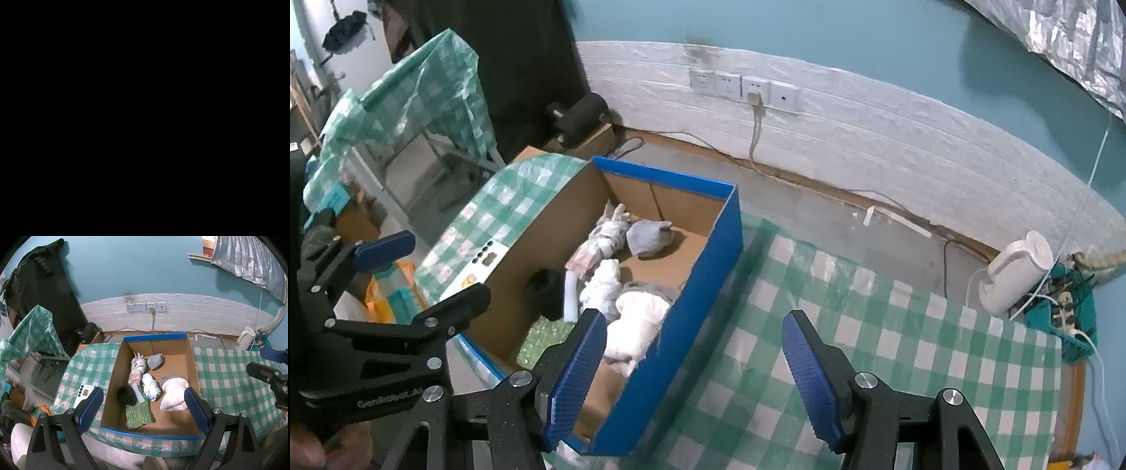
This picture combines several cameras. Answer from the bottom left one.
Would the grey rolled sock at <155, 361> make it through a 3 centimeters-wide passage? no
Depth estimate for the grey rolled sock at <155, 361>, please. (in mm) 378 millimeters
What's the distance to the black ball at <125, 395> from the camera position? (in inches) 12.3 inches
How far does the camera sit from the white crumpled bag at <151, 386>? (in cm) 31.6 centimeters
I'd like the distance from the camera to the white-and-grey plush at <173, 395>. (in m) 0.270 meters
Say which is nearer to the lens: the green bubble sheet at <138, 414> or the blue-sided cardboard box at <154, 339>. the green bubble sheet
